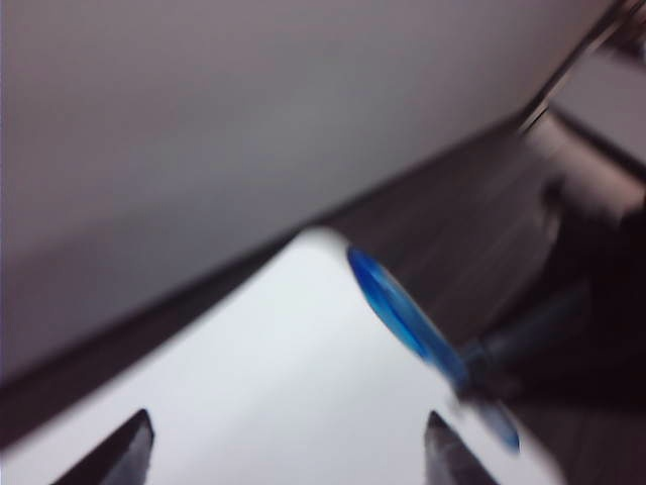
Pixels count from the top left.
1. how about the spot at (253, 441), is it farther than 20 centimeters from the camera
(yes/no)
yes
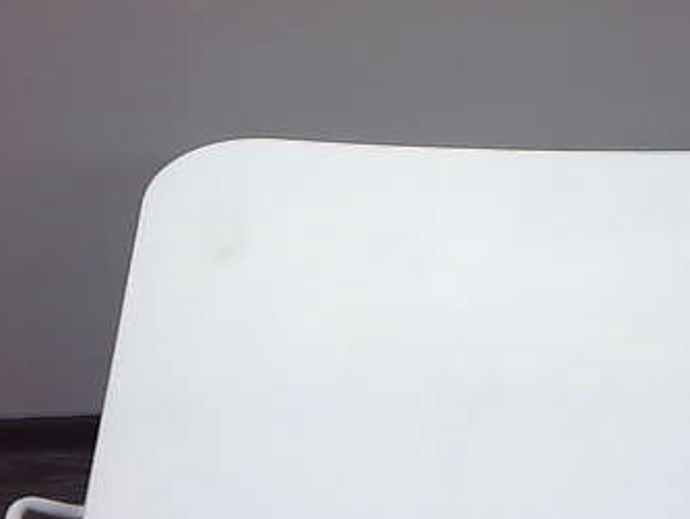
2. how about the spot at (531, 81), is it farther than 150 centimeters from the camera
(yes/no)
no
